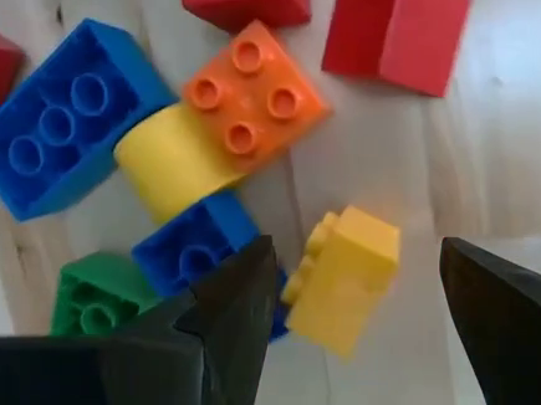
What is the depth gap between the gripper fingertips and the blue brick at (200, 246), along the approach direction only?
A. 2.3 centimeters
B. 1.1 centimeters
B
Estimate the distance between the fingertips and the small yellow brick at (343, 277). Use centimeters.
0.8 centimeters
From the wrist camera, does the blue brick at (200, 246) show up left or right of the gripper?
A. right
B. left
B
